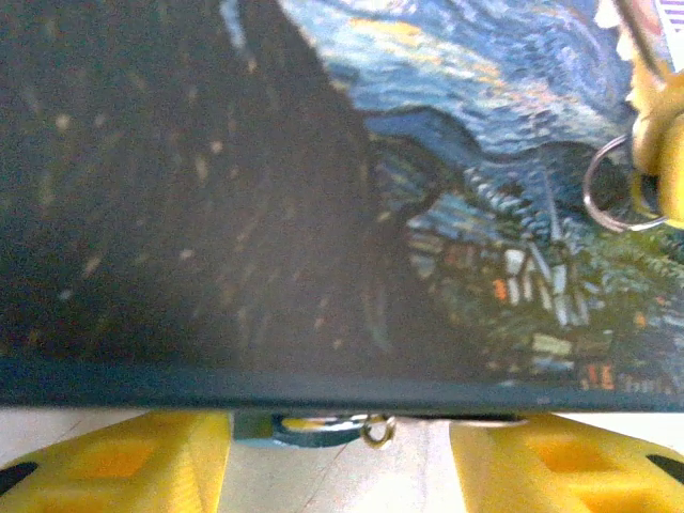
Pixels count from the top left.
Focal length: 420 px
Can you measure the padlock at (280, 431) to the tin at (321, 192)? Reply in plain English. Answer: My estimate is 59 mm.
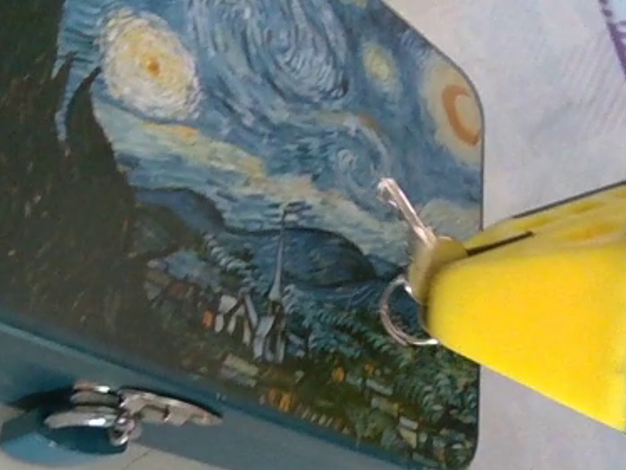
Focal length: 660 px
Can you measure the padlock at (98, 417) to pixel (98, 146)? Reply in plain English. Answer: My estimate is 58 mm.
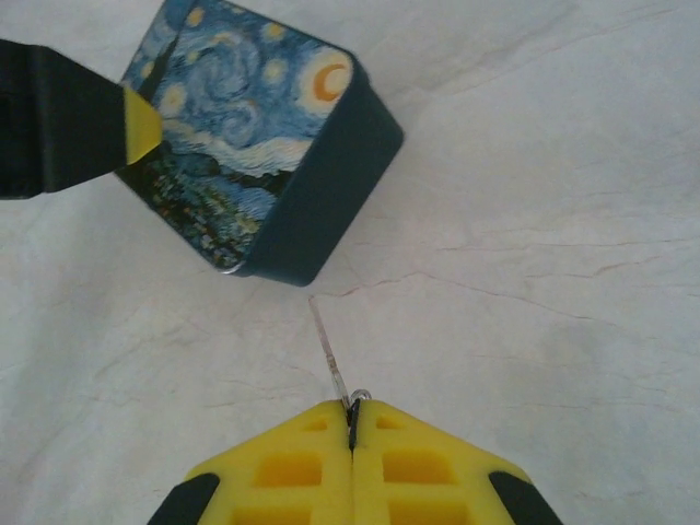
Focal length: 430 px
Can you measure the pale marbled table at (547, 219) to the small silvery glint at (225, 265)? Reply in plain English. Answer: My estimate is 170 mm.
